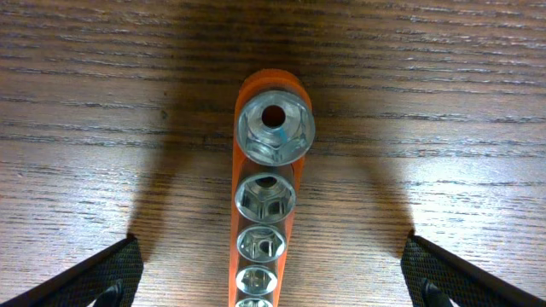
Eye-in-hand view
The orange socket rail near x=270, y=79 is located 6.1 centimetres from the end effector's fingertips.
